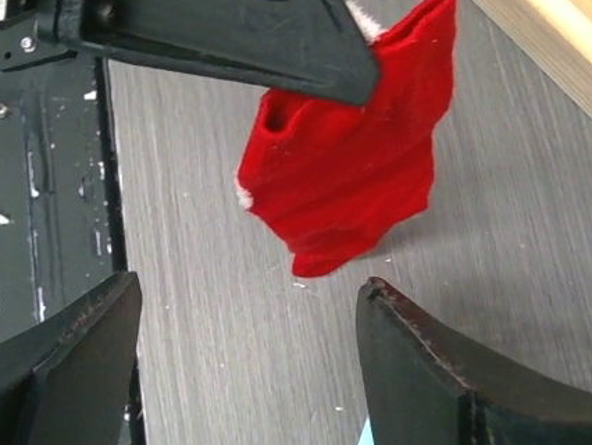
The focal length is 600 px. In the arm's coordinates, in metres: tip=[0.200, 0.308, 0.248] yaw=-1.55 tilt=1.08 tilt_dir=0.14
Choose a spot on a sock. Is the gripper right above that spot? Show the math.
Sock: pixel (338, 157)
Going straight down, the gripper lands at: (331, 311)
Offset right in the picture: about 0.021 m
Offset up in the picture: about 0.044 m
Picture right, in the arm's axes = (cos(yaw), sin(yaw)) = (cos(-1.55), sin(-1.55)) = (0.021, -1.000)
Picture up, in the arm's axes = (-sin(yaw), cos(yaw)) = (1.000, 0.021)
Move = offset right * picture right + offset up * picture up = 0.021 * (0.021, -1.000) + 0.044 * (1.000, 0.021) = (0.044, -0.020) m
Target = tip + move = (0.200, 0.308) + (0.044, -0.020) = (0.244, 0.288) m
Distance to move = sqrt(0.044^2 + (-0.020)^2) = 0.048 m
Lined up (within 0.02 m)? 0.048 >= 0.02, so no
